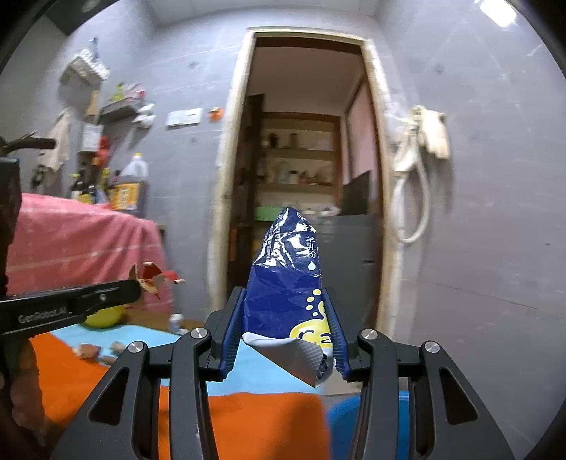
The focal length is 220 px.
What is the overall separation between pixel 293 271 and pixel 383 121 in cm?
100.2

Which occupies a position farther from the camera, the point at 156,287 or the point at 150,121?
the point at 150,121

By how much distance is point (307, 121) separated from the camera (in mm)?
2085

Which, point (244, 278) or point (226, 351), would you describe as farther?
point (244, 278)

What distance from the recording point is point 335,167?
207.7cm

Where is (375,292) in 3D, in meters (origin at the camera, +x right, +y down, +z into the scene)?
(0.431, 0.257, 0.898)

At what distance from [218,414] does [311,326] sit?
0.579 ft

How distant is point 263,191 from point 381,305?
1605 mm

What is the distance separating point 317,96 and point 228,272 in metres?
1.991

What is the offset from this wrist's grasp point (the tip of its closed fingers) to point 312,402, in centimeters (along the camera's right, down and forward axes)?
(3.4, 14.2, 5.2)

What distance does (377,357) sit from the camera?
6.1cm

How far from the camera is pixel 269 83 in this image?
65.83 inches

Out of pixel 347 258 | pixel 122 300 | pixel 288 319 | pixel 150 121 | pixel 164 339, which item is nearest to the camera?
pixel 288 319

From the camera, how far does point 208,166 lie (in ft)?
2.676

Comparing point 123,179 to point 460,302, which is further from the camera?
point 123,179

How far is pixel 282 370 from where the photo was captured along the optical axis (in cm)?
24.7

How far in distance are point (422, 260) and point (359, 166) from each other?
1.137 meters

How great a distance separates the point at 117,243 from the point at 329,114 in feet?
7.490

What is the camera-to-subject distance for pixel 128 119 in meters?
0.827

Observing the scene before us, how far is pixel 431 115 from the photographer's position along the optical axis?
0.559 metres

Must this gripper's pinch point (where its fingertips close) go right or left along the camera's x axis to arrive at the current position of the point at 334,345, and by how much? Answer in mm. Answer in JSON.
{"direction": "right", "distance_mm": 21}

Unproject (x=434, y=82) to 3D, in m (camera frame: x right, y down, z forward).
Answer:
(0.612, -0.608, 0.531)

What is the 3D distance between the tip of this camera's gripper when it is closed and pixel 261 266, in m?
0.022

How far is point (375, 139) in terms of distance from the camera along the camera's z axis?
3.028 ft

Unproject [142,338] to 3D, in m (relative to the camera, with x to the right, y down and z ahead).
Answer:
(-0.253, 0.188, 0.307)

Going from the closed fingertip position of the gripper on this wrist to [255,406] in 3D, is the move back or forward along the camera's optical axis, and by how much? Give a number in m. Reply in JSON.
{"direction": "forward", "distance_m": 0.047}

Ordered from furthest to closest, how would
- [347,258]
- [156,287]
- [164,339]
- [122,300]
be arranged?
1. [347,258]
2. [164,339]
3. [156,287]
4. [122,300]
